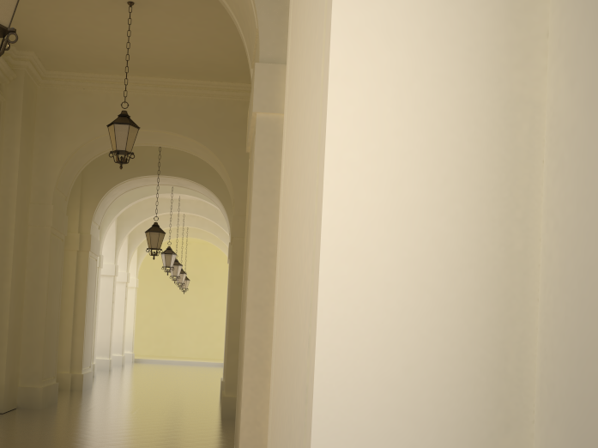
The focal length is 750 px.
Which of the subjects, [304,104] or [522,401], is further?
[304,104]

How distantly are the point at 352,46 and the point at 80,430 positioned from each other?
35.7 feet

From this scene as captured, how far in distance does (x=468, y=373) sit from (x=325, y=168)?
2.02ft

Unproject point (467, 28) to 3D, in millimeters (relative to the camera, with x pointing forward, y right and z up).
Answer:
(1980, 418, 483)

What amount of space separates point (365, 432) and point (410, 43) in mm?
971

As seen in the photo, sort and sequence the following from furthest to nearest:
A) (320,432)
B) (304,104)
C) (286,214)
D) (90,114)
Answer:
(90,114) > (286,214) > (304,104) > (320,432)

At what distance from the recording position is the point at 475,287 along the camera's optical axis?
1.89 metres

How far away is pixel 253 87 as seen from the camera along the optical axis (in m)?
6.64

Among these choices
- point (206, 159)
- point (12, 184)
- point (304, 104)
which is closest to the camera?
point (304, 104)

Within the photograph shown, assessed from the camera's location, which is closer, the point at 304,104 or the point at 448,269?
the point at 448,269

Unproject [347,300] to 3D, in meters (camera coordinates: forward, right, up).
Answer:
(1.85, 0.12, -0.19)

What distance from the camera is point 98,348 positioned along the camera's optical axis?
27.3 metres

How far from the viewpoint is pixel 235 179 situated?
1506 centimetres

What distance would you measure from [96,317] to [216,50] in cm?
1303

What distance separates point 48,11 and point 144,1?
1.69 metres

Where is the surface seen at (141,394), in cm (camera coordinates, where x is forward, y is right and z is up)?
(1841, -397, -428)

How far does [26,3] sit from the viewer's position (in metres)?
11.8

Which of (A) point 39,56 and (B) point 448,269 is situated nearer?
(B) point 448,269

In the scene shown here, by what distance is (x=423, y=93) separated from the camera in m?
1.94

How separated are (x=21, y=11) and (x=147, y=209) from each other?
1655 centimetres

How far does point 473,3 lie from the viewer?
199 cm

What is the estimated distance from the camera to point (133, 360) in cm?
3483

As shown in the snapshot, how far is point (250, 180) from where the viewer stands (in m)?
7.20
